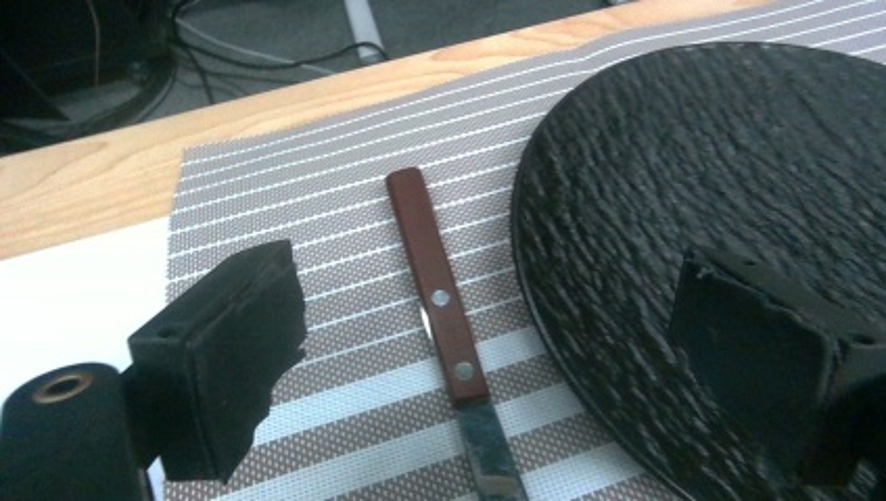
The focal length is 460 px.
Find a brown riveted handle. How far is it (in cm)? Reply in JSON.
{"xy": [410, 199], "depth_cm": 18.4}
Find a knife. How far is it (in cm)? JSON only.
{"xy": [496, 476], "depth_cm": 13.9}
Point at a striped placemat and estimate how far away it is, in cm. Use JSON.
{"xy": [358, 441], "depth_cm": 14.9}
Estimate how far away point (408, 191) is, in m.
0.19
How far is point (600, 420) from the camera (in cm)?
12.7
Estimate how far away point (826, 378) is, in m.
0.06
